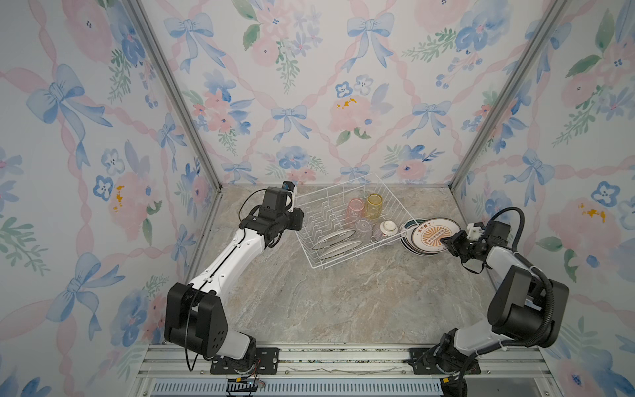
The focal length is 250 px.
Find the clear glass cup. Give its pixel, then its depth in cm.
(361, 231), 93.2 cm
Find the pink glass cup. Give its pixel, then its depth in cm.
(355, 214), 103.2 cm
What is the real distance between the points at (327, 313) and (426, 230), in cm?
50.8
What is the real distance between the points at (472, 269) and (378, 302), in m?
0.320
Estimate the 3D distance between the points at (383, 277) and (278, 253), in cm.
42.2
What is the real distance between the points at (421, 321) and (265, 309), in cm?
53.4
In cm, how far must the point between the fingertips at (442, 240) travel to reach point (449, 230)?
5.0
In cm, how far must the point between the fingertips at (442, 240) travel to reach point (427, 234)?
6.0
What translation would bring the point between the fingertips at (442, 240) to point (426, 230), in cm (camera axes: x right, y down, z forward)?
-3.0, -3.2, 6.6
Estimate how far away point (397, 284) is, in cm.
91.8
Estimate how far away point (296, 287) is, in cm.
90.4
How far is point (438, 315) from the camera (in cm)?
84.3
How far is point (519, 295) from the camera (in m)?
0.466
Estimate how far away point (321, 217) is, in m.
1.087
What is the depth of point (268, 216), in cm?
64.4
